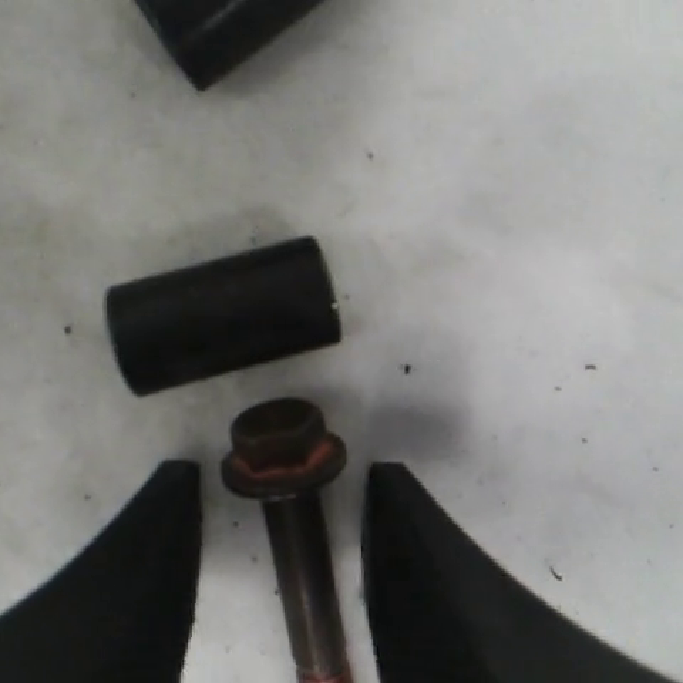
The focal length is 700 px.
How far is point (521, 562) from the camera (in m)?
0.13
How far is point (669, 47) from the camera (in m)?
0.11
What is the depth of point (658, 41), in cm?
11.4
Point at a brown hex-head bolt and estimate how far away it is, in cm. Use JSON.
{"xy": [283, 458], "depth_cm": 10.5}
